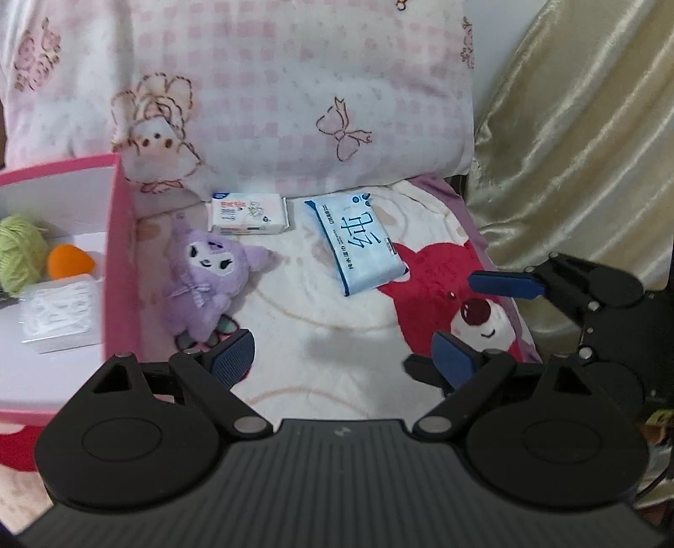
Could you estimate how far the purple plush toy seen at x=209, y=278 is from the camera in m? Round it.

0.26 meters

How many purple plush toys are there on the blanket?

Just one

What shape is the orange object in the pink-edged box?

It is round, like a ball.

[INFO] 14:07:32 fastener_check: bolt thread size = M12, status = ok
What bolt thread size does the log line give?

The log line gives a bolt thread size of M12.

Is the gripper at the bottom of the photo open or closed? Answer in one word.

Open

